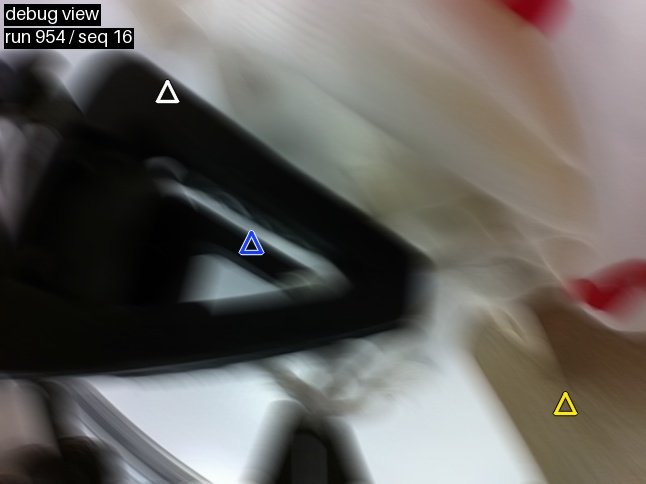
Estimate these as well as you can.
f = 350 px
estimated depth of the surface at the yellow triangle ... 0.073 meters
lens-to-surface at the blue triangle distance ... 0.122 meters
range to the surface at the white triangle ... 0.056 meters
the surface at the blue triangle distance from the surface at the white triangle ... 0.071 meters
